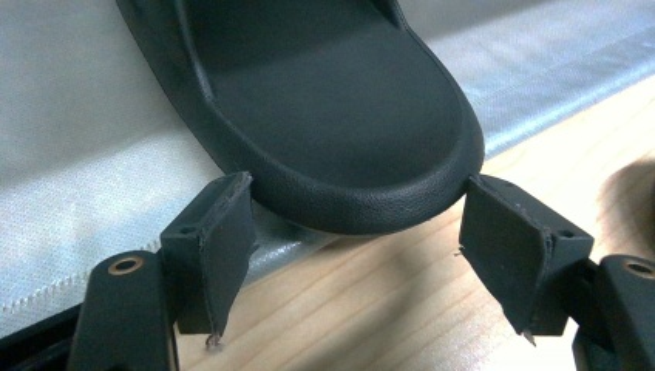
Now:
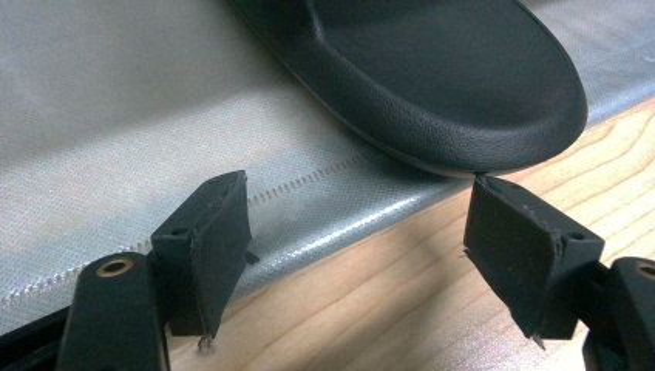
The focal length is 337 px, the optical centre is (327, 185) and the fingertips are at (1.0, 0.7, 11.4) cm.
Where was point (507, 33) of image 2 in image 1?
[400, 71]
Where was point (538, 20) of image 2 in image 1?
[431, 54]
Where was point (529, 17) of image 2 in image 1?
[422, 51]
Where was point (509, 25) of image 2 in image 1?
[400, 62]
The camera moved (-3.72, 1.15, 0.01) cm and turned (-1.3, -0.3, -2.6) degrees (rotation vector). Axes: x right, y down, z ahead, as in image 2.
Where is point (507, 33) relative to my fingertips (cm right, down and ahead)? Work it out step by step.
Match in image 1: (400, 71)
Lens distortion: small
Corrected for the turn = (400, 71) rotated by (1.3, 0.3, 2.6) degrees = (408, 66)
Parallax in x = 408 - 507 = -99 px
Pixels from centre = 408 - 327 = 81 px
Depth = (focal length * move right - pixels from centre * move ahead) / parallax = (337 * (-3.72) - 81 * 0.01) / (-99) = (-1253.64 - 0.81) / (-99) = -1254.45 / (-99) = 12.7 cm
Right of the camera = (x - centre x) * depth / focal length = (507 - 327) * 12.7 / 337 = 6.8 cm
Down from the camera = (y - centre y) * depth / focal length = (33 - 185) * 12.7 / 337 = -5.7 cm
Offset = (right, down, depth) - fingertips = (6.8, -5.7, 12.7) - (1.0, 0.7, 11.4) = (5.8, -6.4, 1.3) cm
Between the fingers? no
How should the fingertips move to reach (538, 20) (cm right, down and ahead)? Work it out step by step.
Match in image 1: (431, 54)
Lens distortion: small
Corrected for the turn = (431, 54) rotated by (1.3, 0.3, 2.6) degrees = (440, 50)
Parallax in x = 440 - 538 = -98 px
Pixels from centre = 440 - 327 = 113 px
Depth = (focal length * move right - pixels from centre * move ahead) / parallax = (337 * (-3.72) - 113 * 0.01) / (-98) = (-1253.64 - 1.13) / (-98) = -1254.77 / (-98) = 12.8 cm
Right of the camera ~ 8.1 cm
Down from the camera ~ -6.4 cm
Offset = (right, down, depth) - fingertips = (8.1, -6.4, 12.8) - (1.0, 0.7, 11.4) = (7.1, -7.1, 1.4) cm
Between the fingers? no
